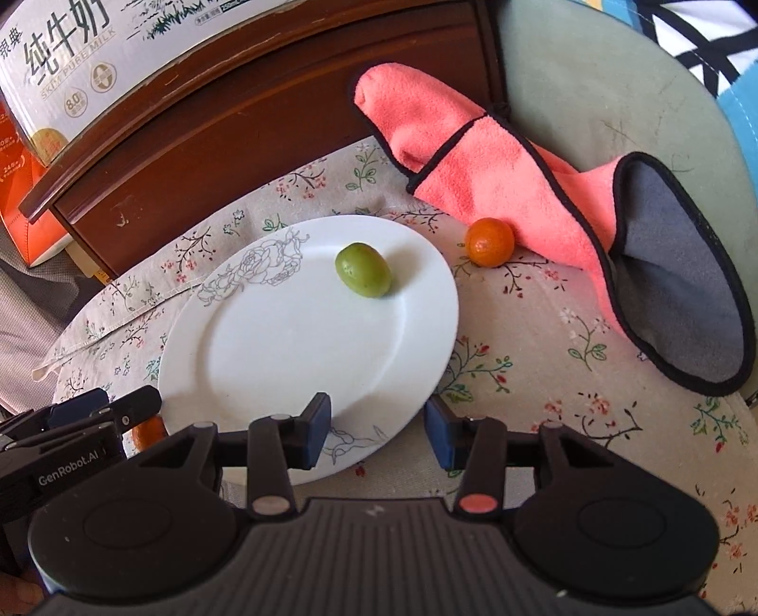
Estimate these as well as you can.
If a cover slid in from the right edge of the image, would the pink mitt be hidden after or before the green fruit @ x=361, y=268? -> before
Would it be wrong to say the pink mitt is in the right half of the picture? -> no
